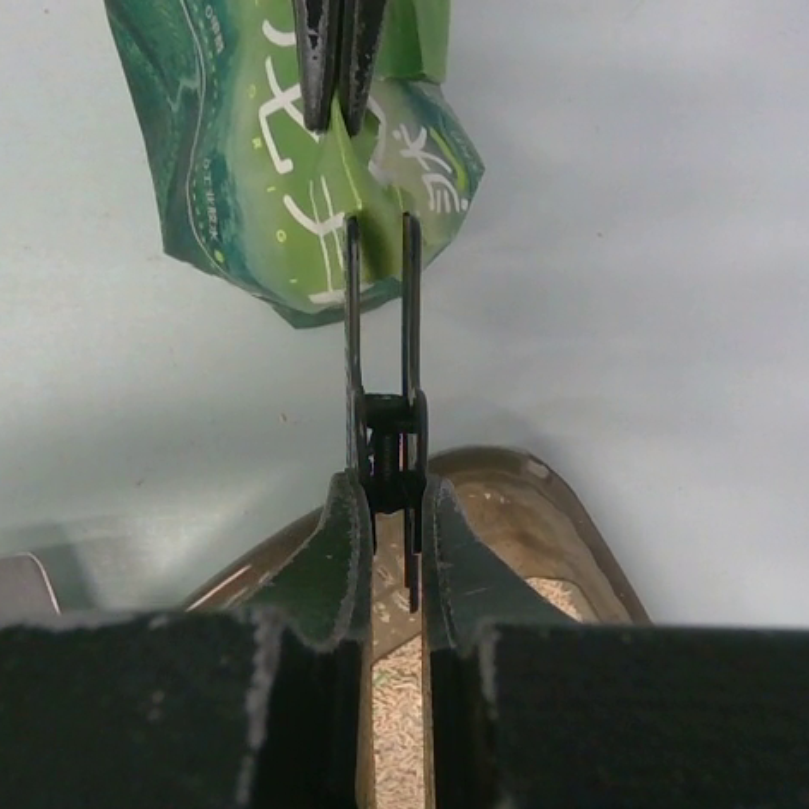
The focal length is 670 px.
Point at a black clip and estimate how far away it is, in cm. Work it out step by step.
Pixel: (386, 424)
Endpoints: (349, 413), (426, 411)
Apparent span = √((426 - 349)² + (413 - 411)²) = 77 px
Physical span ≈ 1.7 cm
Depth = focal length · physical span / apparent span = 670 · 1.7 / 77 = 14.8 cm
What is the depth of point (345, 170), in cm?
16.1
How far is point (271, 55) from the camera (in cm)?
18.7
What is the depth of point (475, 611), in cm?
7.8
